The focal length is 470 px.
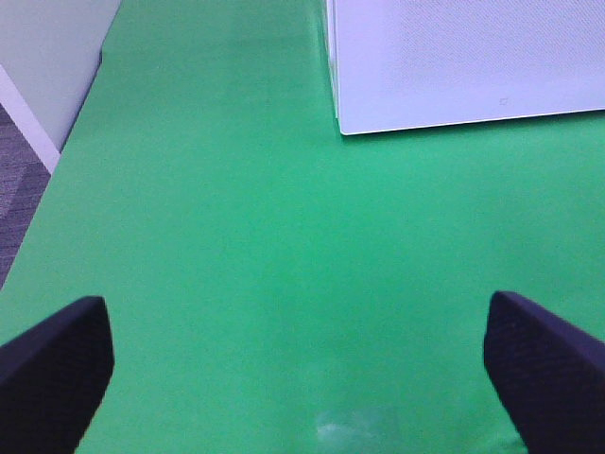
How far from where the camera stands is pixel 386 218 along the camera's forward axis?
0.470 m

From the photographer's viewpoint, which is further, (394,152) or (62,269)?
(394,152)

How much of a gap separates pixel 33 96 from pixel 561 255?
60.4 centimetres

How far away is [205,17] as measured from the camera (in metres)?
0.797

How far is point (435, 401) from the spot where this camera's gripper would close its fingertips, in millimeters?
272

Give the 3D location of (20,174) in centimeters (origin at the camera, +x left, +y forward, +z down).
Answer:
(103.8, 174.4, -11.8)

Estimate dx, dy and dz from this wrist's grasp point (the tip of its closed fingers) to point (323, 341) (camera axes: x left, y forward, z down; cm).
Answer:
(-1.9, 26.8, 8.1)

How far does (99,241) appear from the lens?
489mm

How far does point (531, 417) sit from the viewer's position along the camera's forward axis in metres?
0.103

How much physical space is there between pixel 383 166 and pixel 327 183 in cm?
6.6

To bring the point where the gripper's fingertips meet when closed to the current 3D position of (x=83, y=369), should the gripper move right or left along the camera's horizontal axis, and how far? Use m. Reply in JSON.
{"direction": "left", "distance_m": 0.048}

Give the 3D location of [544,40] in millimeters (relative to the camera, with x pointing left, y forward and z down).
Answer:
(-241, 465, -164)

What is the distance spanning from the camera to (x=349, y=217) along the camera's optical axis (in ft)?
1.566

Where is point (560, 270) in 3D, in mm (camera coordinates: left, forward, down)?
(-226, 411, 56)

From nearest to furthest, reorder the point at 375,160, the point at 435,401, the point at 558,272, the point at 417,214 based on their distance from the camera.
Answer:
1. the point at 435,401
2. the point at 558,272
3. the point at 417,214
4. the point at 375,160

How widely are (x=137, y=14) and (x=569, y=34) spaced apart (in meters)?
0.679

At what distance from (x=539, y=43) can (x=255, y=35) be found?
0.426 m

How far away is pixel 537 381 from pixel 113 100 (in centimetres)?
66.5

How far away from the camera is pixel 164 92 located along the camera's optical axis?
660mm

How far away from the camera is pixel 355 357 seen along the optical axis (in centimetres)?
37.7

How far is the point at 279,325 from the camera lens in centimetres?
40.3

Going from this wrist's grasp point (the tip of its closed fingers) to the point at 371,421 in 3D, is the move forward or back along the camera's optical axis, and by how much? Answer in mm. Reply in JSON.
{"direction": "forward", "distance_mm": 222}

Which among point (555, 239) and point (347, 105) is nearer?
point (555, 239)

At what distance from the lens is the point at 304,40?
28.24 inches

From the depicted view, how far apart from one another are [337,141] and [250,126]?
11.7 cm

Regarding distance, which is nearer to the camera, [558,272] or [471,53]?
[558,272]

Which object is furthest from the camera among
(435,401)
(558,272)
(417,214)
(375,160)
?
(375,160)
